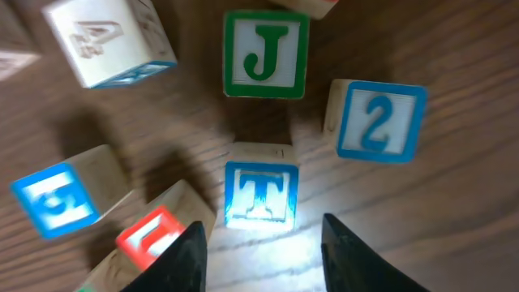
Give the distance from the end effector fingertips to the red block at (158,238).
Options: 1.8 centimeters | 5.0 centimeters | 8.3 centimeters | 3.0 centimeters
5.0 centimeters
